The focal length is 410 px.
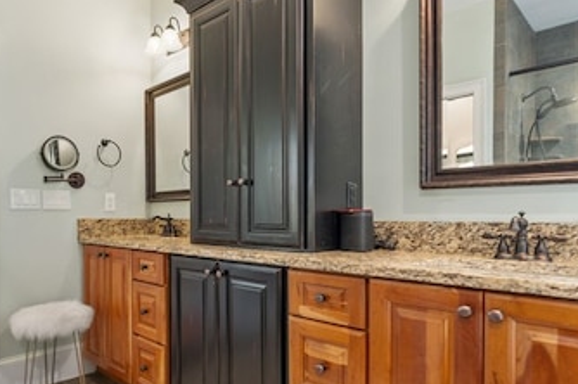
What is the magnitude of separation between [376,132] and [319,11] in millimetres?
580

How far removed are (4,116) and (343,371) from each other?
2.35m

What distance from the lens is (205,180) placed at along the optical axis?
212cm

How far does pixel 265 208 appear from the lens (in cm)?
181

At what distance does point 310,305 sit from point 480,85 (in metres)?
1.07

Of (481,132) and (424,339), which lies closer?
(424,339)

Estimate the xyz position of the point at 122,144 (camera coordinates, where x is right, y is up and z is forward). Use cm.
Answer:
(-125, 34, 286)

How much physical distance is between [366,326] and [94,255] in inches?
74.9

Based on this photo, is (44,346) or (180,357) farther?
(44,346)

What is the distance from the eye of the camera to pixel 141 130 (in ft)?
9.79

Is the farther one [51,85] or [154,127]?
[154,127]

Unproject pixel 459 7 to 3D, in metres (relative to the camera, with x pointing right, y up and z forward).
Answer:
(0.65, 0.73, 1.77)

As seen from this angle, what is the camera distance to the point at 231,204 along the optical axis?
1.96m

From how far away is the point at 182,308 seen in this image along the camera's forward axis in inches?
72.7

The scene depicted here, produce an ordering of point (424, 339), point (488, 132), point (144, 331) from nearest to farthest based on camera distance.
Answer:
point (424, 339) → point (488, 132) → point (144, 331)

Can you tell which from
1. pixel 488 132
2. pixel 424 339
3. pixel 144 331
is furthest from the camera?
pixel 144 331

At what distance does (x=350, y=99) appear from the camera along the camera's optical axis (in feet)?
6.28

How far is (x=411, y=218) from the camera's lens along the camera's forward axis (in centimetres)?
183

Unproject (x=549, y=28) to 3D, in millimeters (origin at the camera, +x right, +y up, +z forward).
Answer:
(889, 565, 1596)

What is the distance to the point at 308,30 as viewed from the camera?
5.64 ft

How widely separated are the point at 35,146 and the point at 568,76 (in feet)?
8.80

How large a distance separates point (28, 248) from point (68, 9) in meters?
1.61

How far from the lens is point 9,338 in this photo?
2192mm
